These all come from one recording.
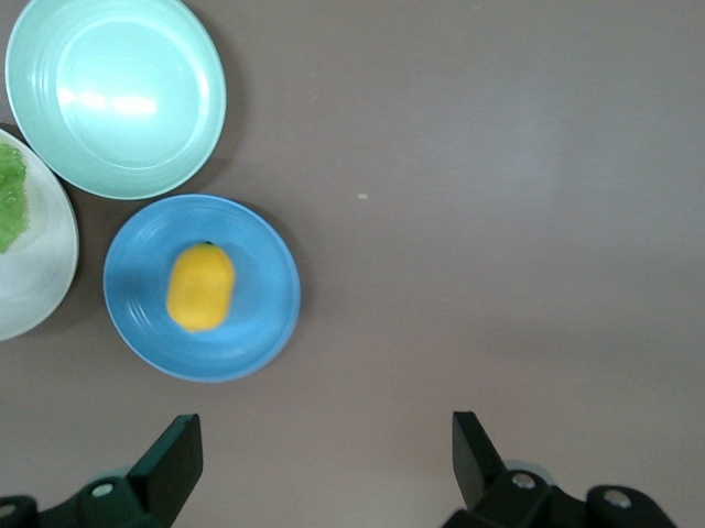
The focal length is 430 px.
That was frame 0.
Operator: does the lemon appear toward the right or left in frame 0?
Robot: left
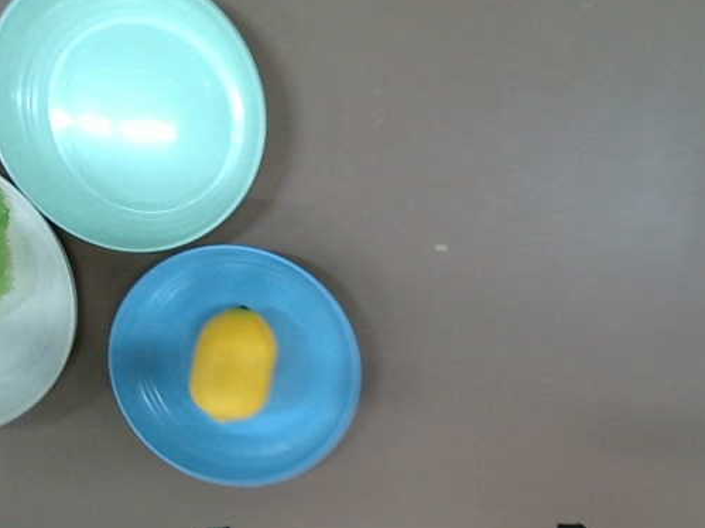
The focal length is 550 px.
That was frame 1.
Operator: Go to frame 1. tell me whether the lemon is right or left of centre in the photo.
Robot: left
